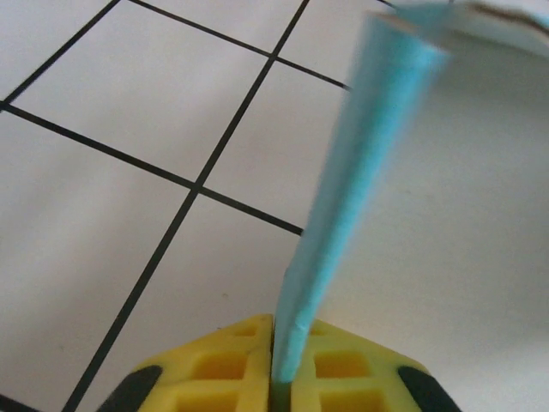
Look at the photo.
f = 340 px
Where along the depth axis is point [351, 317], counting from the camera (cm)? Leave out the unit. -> 14
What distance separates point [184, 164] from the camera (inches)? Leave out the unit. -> 6
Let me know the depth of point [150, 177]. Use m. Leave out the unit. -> 0.15
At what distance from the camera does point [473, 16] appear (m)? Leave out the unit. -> 0.23
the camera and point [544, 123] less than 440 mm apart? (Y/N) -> Y
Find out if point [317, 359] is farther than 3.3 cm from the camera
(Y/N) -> Y
